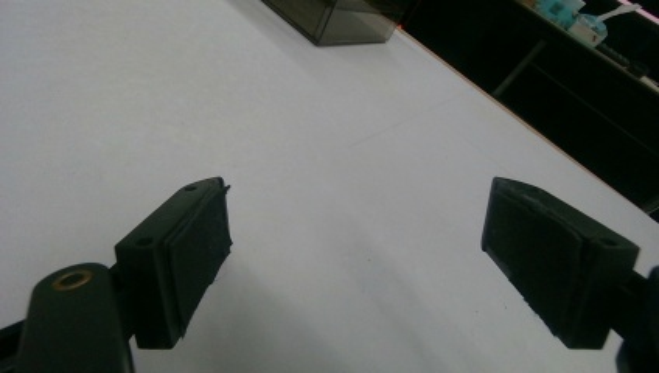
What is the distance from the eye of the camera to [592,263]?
0.217 feet

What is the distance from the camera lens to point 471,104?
37.6 cm

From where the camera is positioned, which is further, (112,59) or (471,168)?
(471,168)

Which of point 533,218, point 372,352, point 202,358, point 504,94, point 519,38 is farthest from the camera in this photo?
point 504,94

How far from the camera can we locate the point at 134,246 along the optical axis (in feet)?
0.198

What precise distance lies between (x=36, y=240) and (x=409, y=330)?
5.38 inches

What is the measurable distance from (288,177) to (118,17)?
0.146 metres

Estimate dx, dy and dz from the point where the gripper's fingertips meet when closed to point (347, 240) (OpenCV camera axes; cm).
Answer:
(0.0, 1.9, 4.7)

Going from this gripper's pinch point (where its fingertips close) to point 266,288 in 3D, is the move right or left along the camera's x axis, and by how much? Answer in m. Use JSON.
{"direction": "left", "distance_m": 0.032}

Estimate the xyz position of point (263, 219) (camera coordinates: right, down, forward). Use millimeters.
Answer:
(-28, 15, 146)

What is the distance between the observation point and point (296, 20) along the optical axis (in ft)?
0.984

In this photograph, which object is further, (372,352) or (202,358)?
(372,352)

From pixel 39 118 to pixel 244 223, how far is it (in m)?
0.090

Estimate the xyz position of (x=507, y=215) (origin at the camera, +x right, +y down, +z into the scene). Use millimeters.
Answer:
(48, 8, 91)

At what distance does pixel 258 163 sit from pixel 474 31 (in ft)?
5.575

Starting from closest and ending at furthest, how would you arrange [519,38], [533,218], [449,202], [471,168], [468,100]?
1. [533,218]
2. [449,202]
3. [471,168]
4. [468,100]
5. [519,38]

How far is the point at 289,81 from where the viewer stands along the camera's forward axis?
9.26 inches

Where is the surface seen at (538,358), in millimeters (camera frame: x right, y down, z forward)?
(101, 83, 162)

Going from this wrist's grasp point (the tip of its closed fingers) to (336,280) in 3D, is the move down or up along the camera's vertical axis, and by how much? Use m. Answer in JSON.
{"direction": "down", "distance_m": 0.033}

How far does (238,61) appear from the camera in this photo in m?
0.224

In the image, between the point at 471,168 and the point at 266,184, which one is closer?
the point at 266,184

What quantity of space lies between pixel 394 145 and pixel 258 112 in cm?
9.7

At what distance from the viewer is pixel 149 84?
172 mm

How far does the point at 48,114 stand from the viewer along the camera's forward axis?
136 mm

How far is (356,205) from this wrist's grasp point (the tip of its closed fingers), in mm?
67

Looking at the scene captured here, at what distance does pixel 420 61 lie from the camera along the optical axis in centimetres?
39.9

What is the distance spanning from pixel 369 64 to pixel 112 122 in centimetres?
23.7
